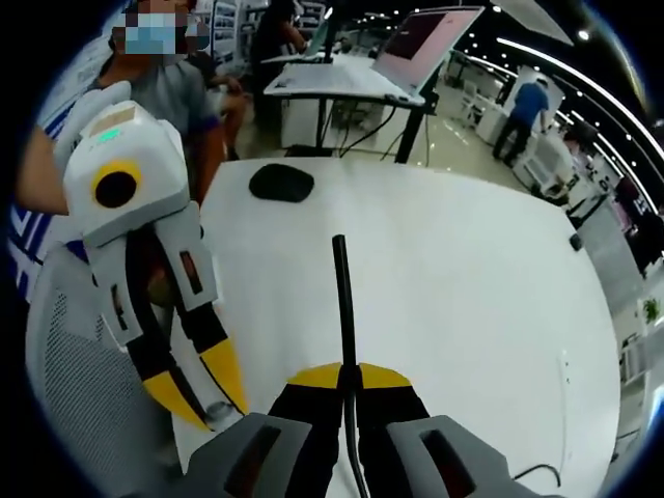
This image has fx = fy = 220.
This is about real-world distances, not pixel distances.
From the spot at <328, 360> to the spot at <286, 322> it is 6 cm.
The spot at <191, 252> has a depth from the camera of 10 cm.
The camera is separated from the spot at <325, 183> by 34 cm.
The actual distance between the spot at <447, 156> and the spot at <325, 183> is close to 235 cm.
The spot at <278, 326> and the spot at <191, 252> sit about 13 cm from each other.
The spot at <328, 360> sits 20 cm from the camera.
